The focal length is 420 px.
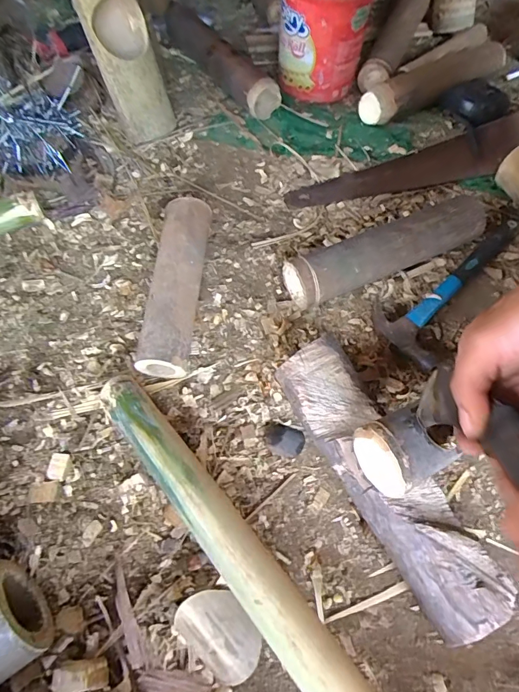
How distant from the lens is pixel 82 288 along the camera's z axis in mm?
524

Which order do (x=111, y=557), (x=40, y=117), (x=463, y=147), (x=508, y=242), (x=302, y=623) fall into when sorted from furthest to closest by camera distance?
(x=463, y=147)
(x=508, y=242)
(x=40, y=117)
(x=111, y=557)
(x=302, y=623)

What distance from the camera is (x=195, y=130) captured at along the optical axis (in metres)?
0.635

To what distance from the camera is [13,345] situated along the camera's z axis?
0.486 meters

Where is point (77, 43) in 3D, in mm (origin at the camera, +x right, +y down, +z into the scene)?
(-305, -506, 706)

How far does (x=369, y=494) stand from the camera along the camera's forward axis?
36.9 cm

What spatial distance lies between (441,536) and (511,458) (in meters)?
0.147

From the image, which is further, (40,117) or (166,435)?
(40,117)

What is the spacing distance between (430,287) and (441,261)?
43mm

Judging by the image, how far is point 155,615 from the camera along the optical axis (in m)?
0.365

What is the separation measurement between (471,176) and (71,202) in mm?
557

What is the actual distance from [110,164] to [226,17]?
418 mm

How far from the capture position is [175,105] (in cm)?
66.3

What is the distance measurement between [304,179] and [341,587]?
51.6 centimetres

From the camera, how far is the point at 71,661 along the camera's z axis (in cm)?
34.1

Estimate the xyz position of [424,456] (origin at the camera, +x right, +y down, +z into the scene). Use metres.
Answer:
(0.130, 0.087, 0.333)

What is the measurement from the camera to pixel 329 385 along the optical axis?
1.331 ft

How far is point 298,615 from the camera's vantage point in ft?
0.999

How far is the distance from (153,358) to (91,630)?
24.2cm

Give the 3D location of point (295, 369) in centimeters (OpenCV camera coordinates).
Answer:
(3.6, 2.3, 41.9)

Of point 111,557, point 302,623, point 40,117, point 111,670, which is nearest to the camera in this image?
point 302,623

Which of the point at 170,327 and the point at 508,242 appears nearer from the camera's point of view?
the point at 170,327

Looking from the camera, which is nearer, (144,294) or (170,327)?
(170,327)
